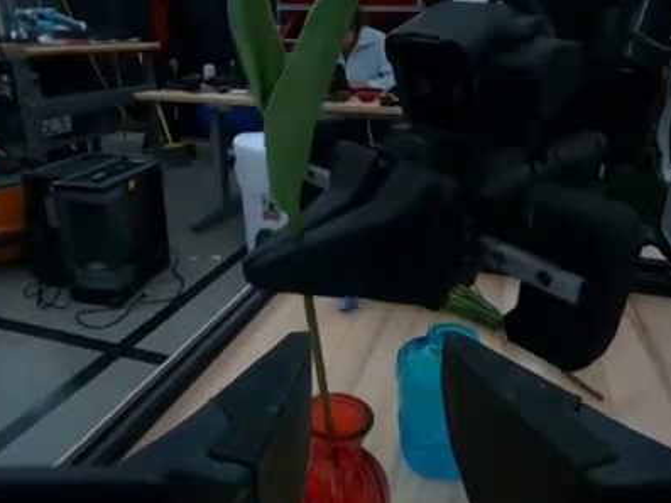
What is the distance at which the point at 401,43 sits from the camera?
232 mm

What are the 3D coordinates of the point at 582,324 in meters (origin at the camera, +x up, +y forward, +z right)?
(-0.026, 0.190, 0.086)

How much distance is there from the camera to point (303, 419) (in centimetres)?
8.6

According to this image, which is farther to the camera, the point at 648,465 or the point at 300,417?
the point at 300,417

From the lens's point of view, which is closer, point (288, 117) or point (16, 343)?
point (288, 117)

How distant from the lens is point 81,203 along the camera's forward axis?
211.9cm

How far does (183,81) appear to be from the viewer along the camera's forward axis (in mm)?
3239

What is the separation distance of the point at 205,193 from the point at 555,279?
3.461 meters

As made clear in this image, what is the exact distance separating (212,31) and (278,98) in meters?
3.927

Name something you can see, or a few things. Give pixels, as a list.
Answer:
- red glass vase (340, 490)

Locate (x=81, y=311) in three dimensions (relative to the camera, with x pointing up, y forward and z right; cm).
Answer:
(-24.1, 217.6, -101.6)

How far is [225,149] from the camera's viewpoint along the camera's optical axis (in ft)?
10.513

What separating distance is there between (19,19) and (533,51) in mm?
3879

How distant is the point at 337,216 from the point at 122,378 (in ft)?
5.746

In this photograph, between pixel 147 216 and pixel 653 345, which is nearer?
pixel 653 345

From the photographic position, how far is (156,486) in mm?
34

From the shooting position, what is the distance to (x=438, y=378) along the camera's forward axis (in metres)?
0.348

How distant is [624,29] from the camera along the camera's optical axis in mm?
263
